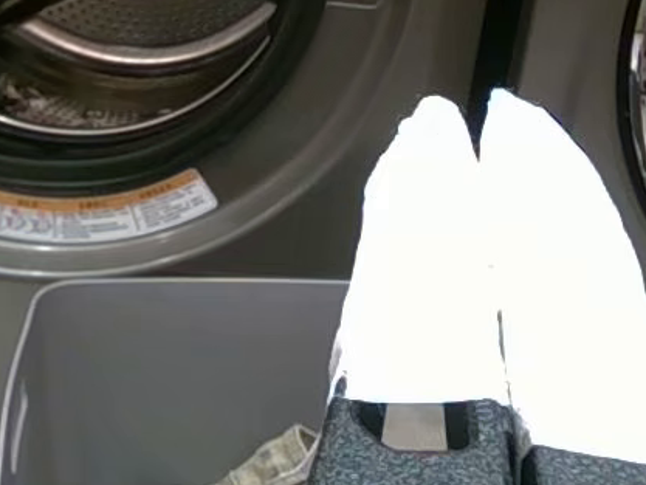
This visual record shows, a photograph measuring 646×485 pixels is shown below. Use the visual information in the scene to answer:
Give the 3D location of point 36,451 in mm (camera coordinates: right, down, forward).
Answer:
(-218, 159, 798)

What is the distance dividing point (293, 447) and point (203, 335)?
120 millimetres

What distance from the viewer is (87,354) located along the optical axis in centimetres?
85.3

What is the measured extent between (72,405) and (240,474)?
0.155 meters

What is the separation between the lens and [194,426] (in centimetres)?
91.1

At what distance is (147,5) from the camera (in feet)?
4.121

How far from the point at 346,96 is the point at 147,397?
1.026ft

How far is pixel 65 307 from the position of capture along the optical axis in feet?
2.699

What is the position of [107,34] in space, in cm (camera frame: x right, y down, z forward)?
(-26.8, -26.1, 126.3)

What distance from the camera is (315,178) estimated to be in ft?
2.692

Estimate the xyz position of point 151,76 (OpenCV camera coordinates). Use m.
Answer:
(-0.215, -0.210, 1.272)

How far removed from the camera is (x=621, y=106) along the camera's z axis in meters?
0.763

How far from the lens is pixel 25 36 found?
49.62 inches

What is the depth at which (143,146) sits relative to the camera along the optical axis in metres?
0.847

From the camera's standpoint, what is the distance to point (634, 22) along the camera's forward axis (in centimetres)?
72.4

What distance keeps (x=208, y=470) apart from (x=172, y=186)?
0.270 metres

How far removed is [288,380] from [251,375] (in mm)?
34
